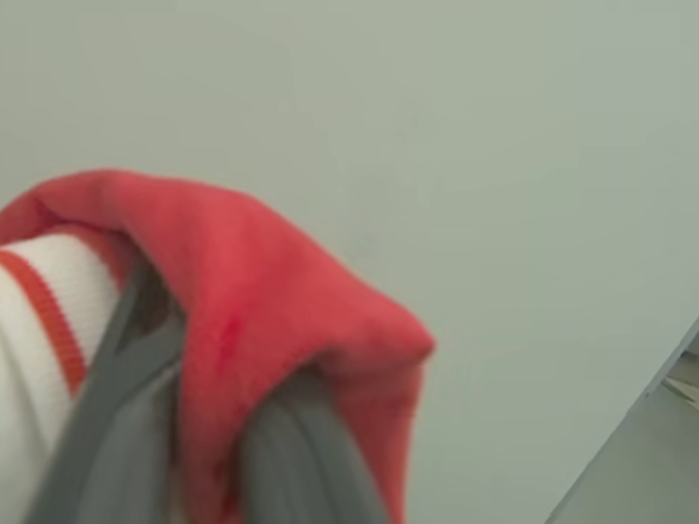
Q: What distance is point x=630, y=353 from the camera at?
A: 1004 millimetres
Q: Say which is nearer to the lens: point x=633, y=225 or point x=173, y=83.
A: Point x=173, y=83
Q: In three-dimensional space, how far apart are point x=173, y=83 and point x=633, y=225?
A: 544 millimetres
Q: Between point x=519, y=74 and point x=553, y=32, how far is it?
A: 43 millimetres
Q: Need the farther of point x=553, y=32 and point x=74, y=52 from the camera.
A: Point x=553, y=32
